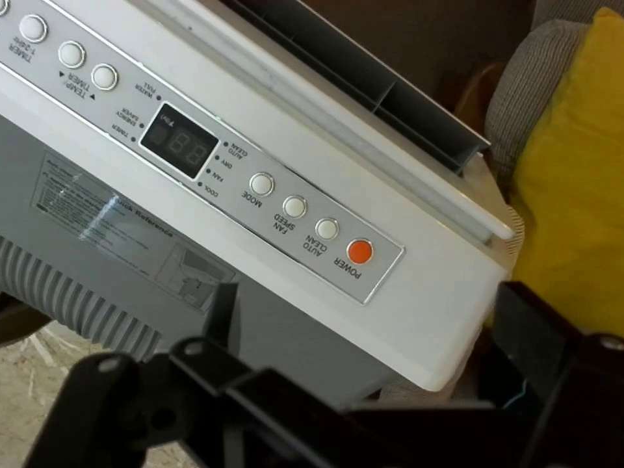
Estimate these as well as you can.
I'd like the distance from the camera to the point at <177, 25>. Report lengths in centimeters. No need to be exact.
28 cm
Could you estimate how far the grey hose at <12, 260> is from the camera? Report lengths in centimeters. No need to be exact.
54 cm
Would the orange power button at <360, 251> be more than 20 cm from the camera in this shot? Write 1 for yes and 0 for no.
1
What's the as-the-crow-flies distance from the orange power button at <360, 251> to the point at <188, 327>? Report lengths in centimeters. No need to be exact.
16 cm
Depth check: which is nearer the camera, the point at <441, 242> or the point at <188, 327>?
the point at <441, 242>
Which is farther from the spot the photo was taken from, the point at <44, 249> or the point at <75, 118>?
the point at <44, 249>
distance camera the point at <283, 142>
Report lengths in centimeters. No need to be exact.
30 cm
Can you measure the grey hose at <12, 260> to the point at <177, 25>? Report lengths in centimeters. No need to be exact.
40 cm
